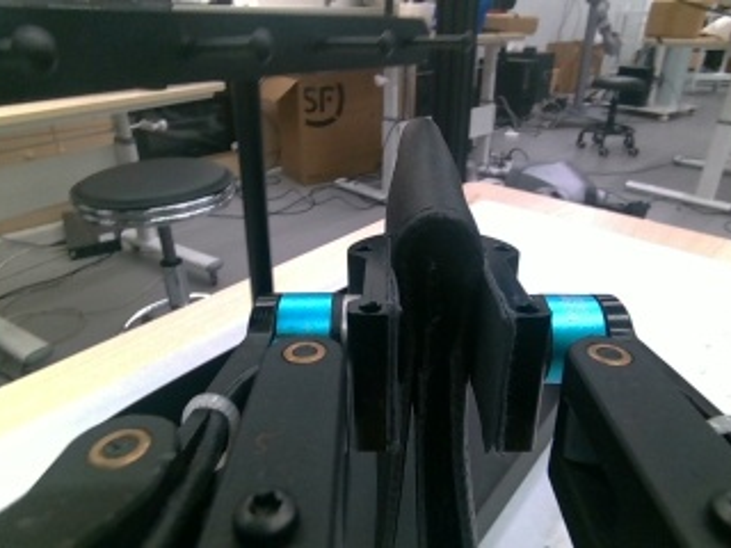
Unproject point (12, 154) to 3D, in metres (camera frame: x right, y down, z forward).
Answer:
(-1.218, -0.415, 1.744)

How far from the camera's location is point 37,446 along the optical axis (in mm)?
257

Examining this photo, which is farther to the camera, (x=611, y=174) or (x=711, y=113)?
(x=711, y=113)

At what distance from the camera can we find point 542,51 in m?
4.243

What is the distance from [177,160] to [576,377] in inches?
47.81

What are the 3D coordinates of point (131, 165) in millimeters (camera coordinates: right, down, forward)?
(-528, -245, 1135)

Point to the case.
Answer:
[428, 218]

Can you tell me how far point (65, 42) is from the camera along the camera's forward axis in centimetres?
14.7

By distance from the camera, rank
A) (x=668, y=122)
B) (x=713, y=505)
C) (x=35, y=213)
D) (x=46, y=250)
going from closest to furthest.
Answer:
(x=713, y=505), (x=46, y=250), (x=35, y=213), (x=668, y=122)

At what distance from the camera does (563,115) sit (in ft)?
13.149

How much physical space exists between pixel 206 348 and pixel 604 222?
1.445 feet

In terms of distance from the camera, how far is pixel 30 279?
1.708m

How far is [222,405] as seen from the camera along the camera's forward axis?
0.070 m

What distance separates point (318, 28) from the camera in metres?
0.202

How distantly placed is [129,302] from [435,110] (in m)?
1.095

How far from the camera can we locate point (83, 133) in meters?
1.725

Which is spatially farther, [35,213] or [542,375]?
[35,213]

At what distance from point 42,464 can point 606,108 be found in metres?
4.286
